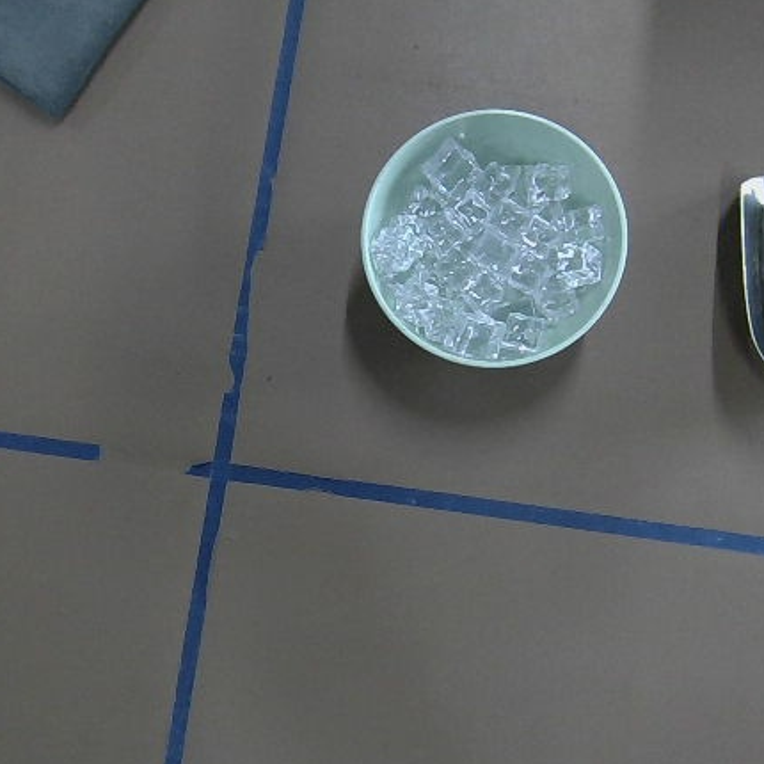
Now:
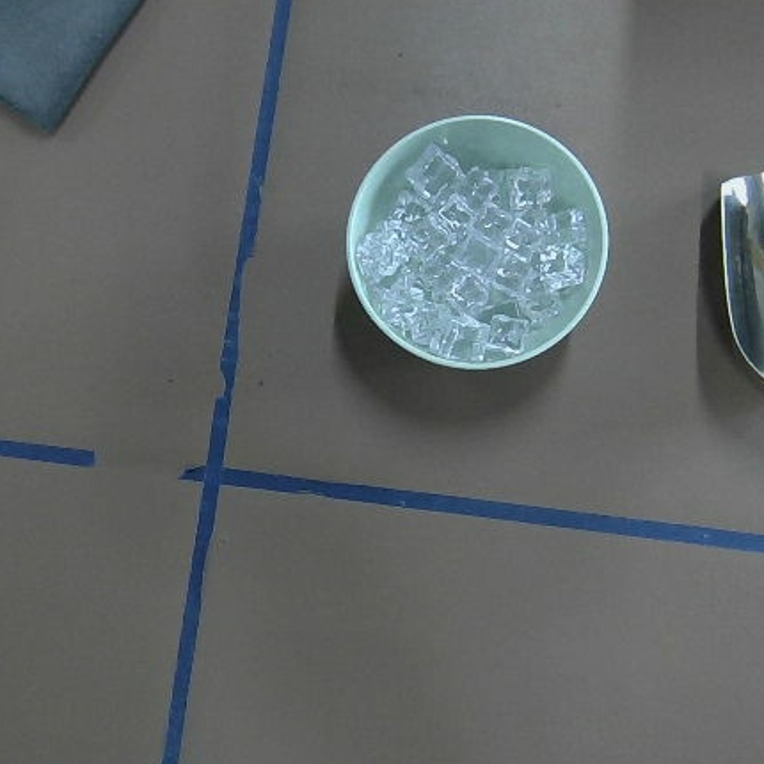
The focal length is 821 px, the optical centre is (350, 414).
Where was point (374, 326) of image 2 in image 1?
[387, 322]
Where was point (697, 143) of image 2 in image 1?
[715, 141]
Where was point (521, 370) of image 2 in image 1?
[535, 369]
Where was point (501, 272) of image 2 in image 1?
[518, 270]
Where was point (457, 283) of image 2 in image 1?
[472, 280]
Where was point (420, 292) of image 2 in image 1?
[434, 288]
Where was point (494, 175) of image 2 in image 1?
[512, 170]
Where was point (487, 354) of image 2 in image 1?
[502, 352]
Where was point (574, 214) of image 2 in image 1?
[592, 211]
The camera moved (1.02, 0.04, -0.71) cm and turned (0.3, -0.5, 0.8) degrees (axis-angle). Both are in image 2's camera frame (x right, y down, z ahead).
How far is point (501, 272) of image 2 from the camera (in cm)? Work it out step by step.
In image 1: (518, 270)
Lens distortion: small
Without the rotation = (518, 270) rotated by (-0.3, 0.5, -0.8) degrees = (523, 272)
Disparity in x = 523 - 501 = 22 px
Pixels from centre = 523 - 350 = 173 px
Depth = (focal length · move right - pixels from centre · move ahead) / disparity = (821 · 1.02 - 173 · (-0.71)) / 22 = (837.42 - (-122.83)) / 22 = 960.25 / 22 = 43.6 cm
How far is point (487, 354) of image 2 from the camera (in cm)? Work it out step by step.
In image 1: (502, 352)
Lens distortion: small
Without the rotation = (502, 352) rotated by (-0.3, 0.5, -0.8) degrees = (509, 354)
Disparity in x = 509 - 487 = 22 px
Pixels from centre = 509 - 350 = 159 px
Depth = (focal length · move right - pixels from centre · move ahead) / disparity = (821 · 1.02 - 159 · (-0.71)) / 22 = (837.42 - (-112.89)) / 22 = 950.31 / 22 = 43.2 cm
